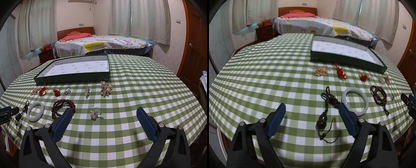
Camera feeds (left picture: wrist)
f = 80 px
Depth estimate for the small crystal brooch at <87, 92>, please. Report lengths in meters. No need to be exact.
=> 0.21 meters.
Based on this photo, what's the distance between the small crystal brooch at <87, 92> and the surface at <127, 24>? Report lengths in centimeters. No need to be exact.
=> 193 centimeters.
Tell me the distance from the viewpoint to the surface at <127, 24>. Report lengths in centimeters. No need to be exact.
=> 135 centimeters.
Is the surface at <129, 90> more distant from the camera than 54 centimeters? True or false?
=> False.
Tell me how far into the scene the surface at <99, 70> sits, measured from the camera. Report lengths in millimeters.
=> 320 millimeters.
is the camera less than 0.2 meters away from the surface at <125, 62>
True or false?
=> False.
